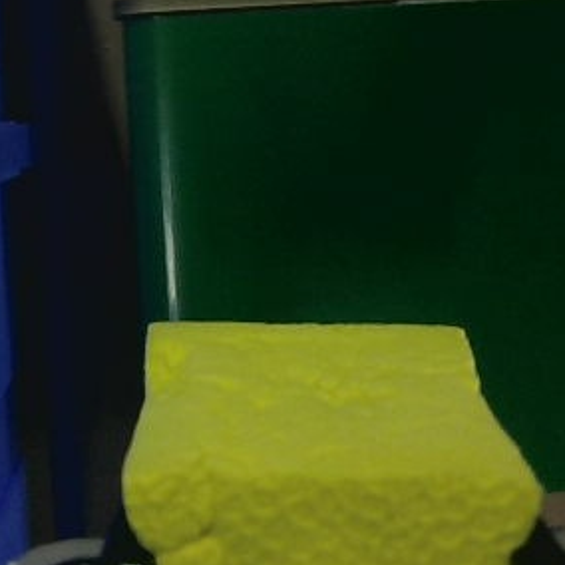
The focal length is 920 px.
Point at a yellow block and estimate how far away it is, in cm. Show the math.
Position in the image: (323, 466)
Opposite edges: (124, 479), (536, 479)
Size in the image = 536 - 124 = 412 px
Real size ≈ 5.8 cm
Distance = focal length * real size / size in the image = 920 * 5.8 / 412 = 13.0 cm
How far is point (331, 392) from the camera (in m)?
0.148
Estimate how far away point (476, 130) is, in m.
0.253
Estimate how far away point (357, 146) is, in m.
0.251
